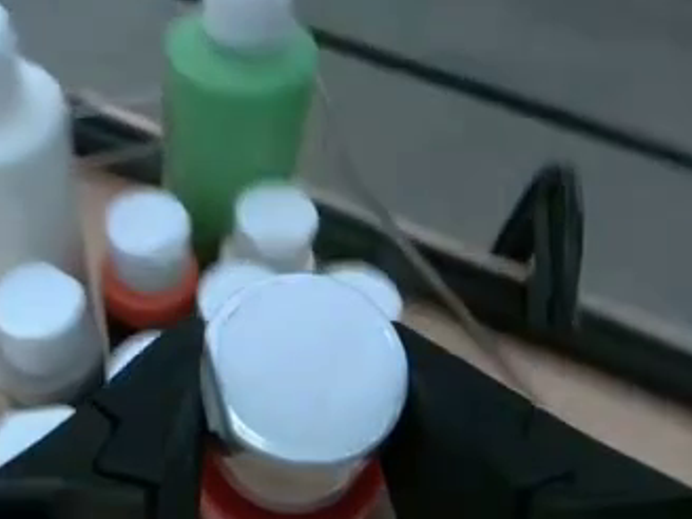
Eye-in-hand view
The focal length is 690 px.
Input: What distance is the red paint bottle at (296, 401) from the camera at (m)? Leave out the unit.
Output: 0.086
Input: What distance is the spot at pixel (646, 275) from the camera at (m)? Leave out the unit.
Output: 1.619
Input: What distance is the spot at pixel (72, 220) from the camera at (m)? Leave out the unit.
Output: 0.210
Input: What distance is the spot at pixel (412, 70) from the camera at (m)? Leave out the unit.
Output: 1.940
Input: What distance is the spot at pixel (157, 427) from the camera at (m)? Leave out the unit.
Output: 0.068
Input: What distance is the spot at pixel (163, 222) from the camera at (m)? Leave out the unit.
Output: 0.211
